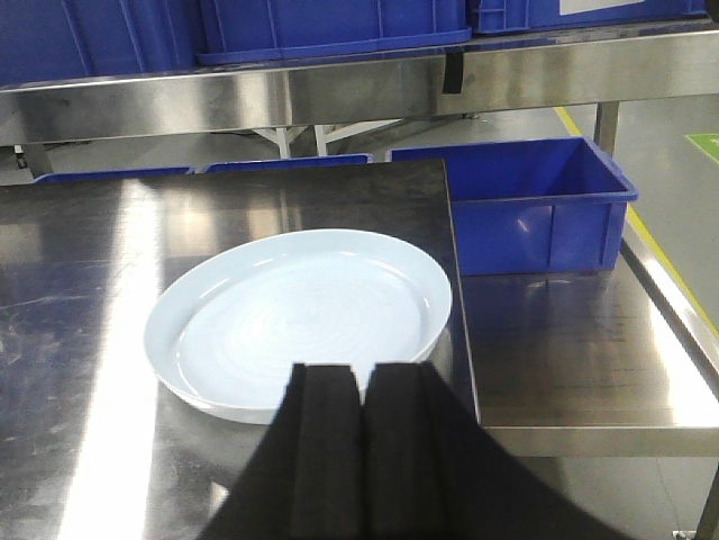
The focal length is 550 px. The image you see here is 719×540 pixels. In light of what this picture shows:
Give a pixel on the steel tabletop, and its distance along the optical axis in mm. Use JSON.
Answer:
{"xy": [89, 259], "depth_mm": 456}

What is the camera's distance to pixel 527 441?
2.546ft

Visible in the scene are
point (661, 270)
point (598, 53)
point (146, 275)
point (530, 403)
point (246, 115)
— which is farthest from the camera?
point (661, 270)

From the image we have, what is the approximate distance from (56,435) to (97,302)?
129 mm

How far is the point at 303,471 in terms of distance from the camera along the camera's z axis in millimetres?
82

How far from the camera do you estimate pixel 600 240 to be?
105.2 centimetres

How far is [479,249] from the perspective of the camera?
1090mm

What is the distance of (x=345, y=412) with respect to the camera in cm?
9.5

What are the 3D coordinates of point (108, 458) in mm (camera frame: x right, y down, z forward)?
(-122, 100, 271)

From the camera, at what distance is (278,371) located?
1.026 ft

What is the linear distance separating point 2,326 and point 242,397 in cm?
20.0

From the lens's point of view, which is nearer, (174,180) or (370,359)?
(370,359)

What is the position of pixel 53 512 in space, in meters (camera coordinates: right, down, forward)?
(-0.135, 0.115, 0.246)

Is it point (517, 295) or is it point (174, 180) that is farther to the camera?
point (517, 295)

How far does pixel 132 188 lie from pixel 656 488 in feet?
3.513

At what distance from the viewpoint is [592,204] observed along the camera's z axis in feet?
3.327

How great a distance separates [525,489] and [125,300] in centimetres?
36.9

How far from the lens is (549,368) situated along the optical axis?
86.9 centimetres

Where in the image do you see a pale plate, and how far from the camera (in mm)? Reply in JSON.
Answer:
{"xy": [301, 315], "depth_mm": 355}
